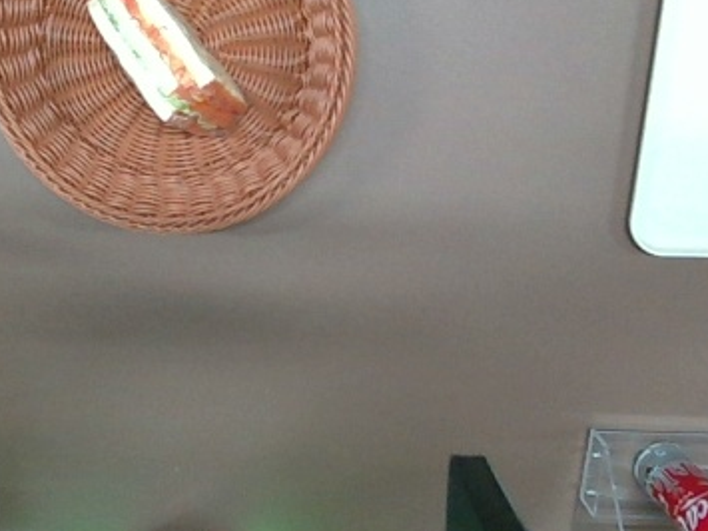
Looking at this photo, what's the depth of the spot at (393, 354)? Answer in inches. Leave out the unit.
29.1

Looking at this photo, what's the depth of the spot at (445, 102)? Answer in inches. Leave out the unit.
26.3

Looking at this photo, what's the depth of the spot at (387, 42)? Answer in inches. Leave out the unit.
25.5

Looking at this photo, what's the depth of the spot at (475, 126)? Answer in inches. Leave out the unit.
26.7

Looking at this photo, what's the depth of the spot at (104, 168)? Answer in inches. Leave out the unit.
25.0

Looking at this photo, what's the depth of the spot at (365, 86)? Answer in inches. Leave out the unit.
25.9

